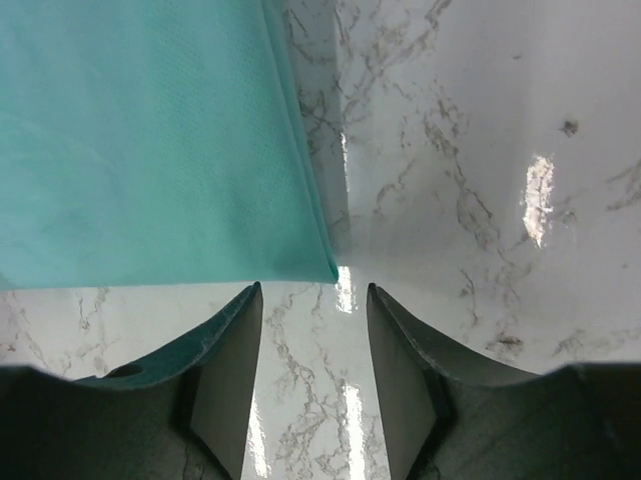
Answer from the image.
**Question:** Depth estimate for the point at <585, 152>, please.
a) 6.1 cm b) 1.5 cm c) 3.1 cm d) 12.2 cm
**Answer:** d

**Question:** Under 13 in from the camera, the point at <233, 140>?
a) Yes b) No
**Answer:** a

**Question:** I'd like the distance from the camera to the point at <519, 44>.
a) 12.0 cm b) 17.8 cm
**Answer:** a

